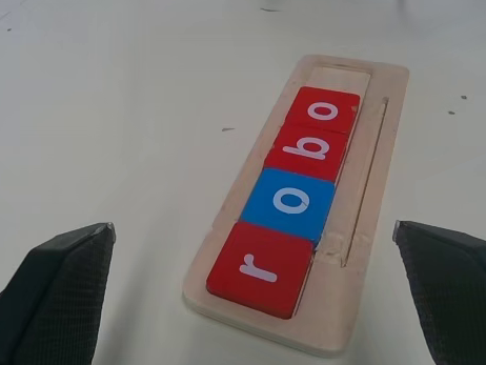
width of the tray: 5.6 cm
